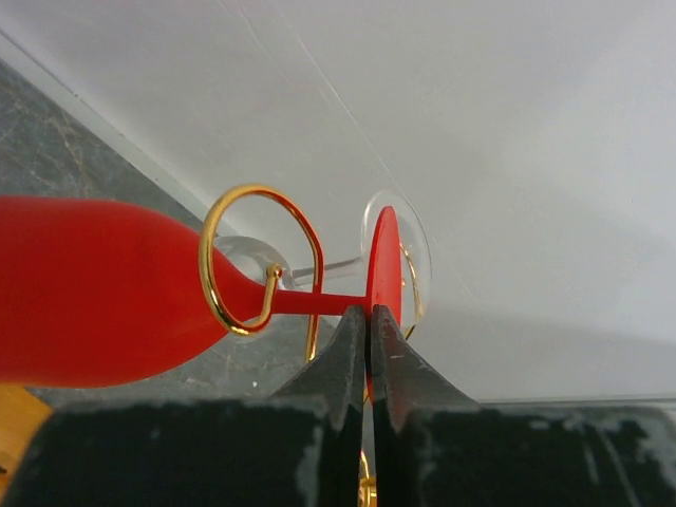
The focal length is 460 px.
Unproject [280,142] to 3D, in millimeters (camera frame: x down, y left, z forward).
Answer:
(-119, 60, 493)

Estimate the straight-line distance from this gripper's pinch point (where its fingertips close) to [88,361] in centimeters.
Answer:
9.9

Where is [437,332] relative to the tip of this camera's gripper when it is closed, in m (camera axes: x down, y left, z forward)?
(0.124, -0.171, 0.667)

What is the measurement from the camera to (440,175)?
1.626ft

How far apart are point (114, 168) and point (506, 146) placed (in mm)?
403

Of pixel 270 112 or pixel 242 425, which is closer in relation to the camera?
pixel 242 425

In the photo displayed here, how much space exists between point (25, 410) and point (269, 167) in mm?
316

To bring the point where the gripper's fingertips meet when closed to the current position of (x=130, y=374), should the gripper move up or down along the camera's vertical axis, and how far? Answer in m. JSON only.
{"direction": "down", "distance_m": 0.024}

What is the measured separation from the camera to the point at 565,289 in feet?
2.100

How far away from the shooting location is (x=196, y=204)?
57.7 cm

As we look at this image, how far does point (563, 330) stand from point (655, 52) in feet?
1.662

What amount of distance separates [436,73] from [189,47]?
22.0 cm

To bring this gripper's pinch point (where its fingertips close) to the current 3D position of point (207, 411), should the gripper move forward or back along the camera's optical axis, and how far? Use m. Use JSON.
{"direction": "back", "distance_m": 0.115}

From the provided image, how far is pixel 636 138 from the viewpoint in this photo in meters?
0.413

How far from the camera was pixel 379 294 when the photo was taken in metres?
0.153

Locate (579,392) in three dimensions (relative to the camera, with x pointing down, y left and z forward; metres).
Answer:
(0.303, -0.525, 0.945)

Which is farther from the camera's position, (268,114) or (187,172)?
(187,172)

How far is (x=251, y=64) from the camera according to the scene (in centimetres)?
42.1

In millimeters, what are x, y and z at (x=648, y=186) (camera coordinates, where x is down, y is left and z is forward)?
(-72, -330, 456)

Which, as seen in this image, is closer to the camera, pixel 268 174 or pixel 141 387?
pixel 141 387

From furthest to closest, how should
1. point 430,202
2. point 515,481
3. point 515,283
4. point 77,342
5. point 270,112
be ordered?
point 515,283 → point 430,202 → point 270,112 → point 77,342 → point 515,481

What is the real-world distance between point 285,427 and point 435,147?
1.511 feet

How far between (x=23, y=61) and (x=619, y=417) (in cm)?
54.1

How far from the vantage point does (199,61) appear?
0.428 m

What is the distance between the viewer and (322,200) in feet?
1.841

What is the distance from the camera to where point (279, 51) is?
0.404 meters

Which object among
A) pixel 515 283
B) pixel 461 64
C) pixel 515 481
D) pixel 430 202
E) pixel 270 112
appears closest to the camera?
pixel 515 481
